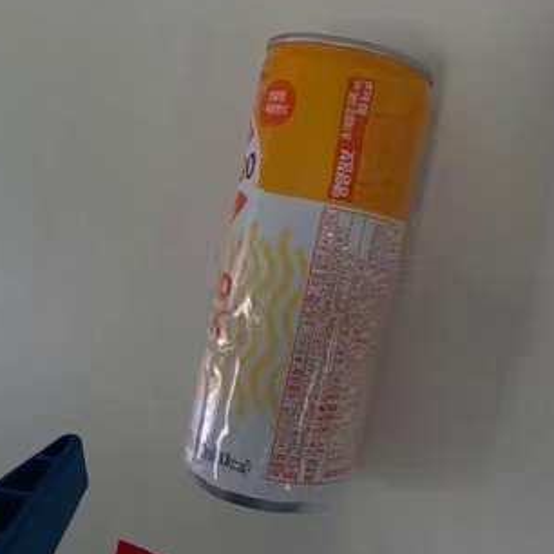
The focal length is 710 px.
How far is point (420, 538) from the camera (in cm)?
23.1
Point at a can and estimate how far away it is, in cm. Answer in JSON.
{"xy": [314, 274], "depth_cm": 19.5}
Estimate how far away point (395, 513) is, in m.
0.234
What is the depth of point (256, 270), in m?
0.199
